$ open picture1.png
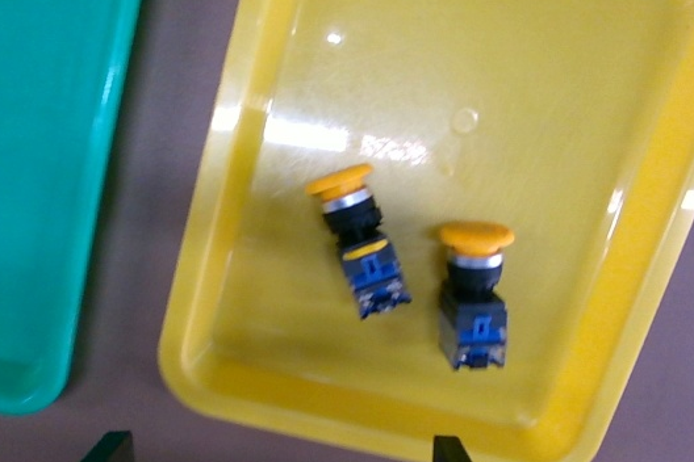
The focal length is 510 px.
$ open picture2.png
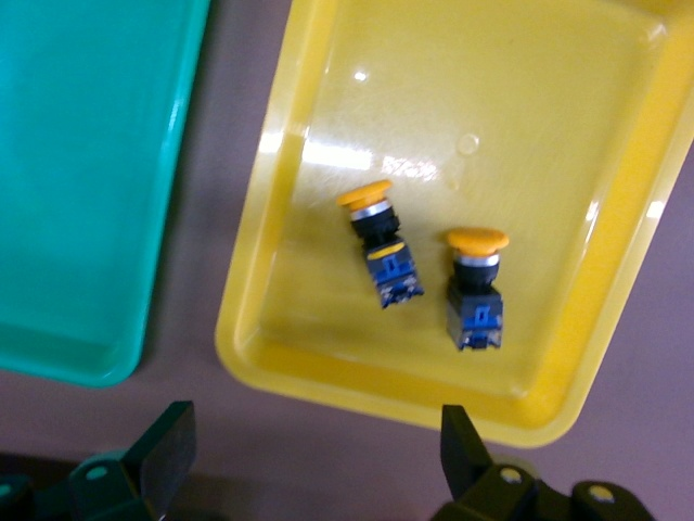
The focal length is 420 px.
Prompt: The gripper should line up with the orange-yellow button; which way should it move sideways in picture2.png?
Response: right

